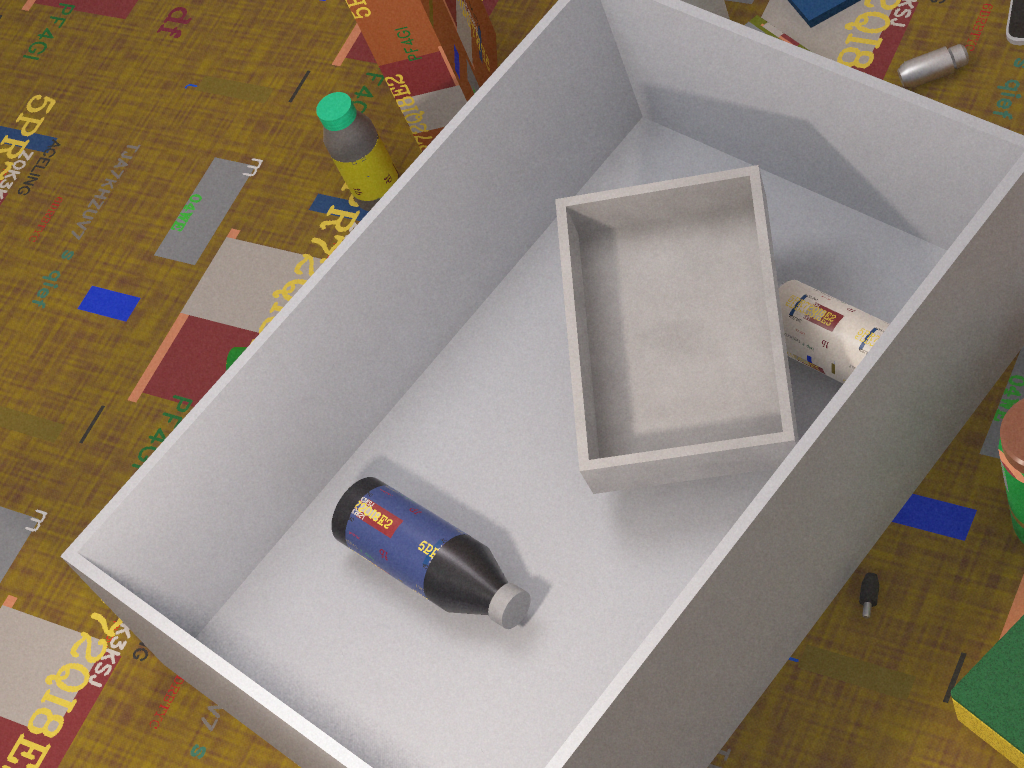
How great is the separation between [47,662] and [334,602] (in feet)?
0.772

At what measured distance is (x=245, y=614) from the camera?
1.552m

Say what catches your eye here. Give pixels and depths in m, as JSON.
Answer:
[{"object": "bin", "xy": [675, 331], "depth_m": 1.512}, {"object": "plug", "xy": [932, 65], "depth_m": 1.632}]

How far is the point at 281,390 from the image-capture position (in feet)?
4.948

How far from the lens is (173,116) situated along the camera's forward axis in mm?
1881

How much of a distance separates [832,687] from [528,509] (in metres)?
0.273

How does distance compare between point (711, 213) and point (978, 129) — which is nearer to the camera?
point (978, 129)

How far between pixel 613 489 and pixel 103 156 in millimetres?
661

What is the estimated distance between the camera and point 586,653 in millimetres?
1451

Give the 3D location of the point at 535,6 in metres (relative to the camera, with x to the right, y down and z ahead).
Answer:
(0.021, -0.333, 1.825)

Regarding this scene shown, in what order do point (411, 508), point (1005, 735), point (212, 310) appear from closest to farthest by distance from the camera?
point (1005, 735) → point (411, 508) → point (212, 310)

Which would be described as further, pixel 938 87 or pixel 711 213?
pixel 938 87

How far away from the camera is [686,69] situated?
1.598 m

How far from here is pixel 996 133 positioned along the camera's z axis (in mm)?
1387

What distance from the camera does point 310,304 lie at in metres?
1.492

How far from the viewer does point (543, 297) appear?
1638 millimetres

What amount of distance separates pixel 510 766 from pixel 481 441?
271 millimetres

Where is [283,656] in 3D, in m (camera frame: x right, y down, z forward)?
(-0.168, 0.201, 1.522)
